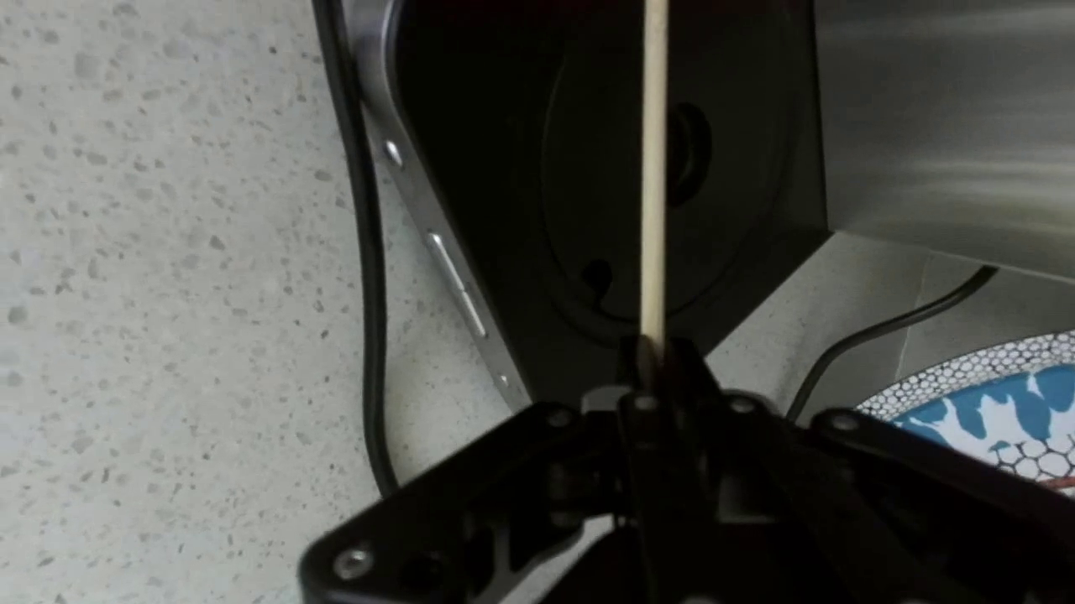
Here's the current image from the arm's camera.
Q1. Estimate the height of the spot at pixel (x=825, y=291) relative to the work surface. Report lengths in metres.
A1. 0.000

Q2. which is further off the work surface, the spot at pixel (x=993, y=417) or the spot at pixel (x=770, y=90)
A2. spot at pixel (x=993, y=417)

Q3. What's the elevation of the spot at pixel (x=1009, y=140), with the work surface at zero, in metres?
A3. 0.100

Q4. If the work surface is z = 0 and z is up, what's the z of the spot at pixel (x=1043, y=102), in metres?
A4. 0.107

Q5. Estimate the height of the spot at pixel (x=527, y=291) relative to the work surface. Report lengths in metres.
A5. 0.037

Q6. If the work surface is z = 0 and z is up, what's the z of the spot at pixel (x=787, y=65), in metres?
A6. 0.034

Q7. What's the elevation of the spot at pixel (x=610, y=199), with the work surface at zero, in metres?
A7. 0.036

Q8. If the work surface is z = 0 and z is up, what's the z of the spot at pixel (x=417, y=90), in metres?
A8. 0.037

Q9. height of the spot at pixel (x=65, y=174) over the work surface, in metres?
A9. 0.000

